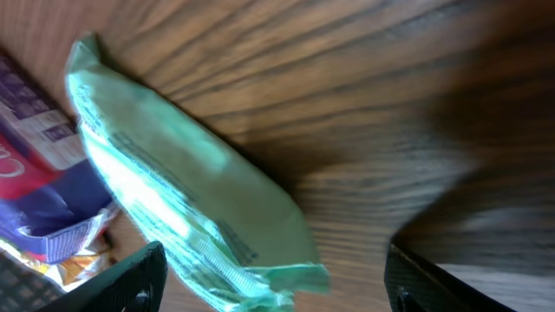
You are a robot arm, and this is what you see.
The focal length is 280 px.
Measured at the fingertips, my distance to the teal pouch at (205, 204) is 0.029 meters.
